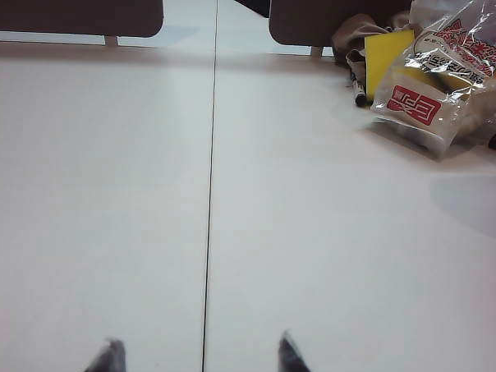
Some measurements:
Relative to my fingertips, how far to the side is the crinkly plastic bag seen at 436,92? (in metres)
right: 0.230 m
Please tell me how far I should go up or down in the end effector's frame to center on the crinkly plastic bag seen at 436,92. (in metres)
down: 0.043 m
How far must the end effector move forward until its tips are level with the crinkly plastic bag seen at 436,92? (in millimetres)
~374 mm
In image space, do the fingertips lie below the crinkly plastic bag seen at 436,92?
yes
